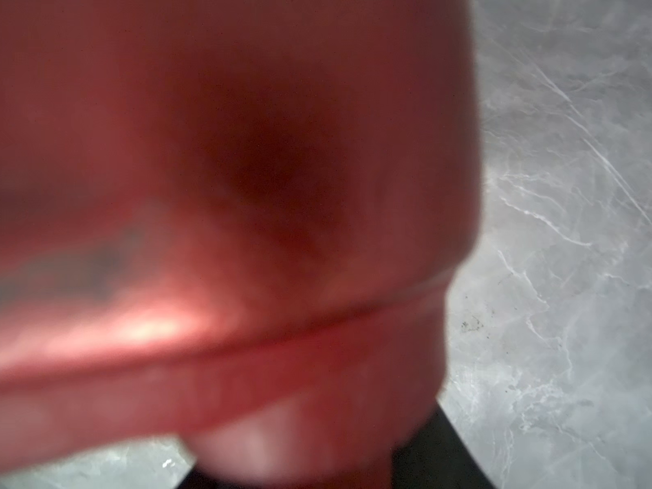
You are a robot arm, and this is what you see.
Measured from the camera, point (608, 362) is 0.233 m away.
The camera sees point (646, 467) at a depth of 0.237 m.
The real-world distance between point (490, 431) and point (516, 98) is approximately 0.278 m.
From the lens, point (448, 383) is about 0.251 m away.
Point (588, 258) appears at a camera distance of 0.228 m.
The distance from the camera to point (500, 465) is 0.252 m.
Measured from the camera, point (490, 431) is 0.250 m away.
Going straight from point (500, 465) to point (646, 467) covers 0.123 m.
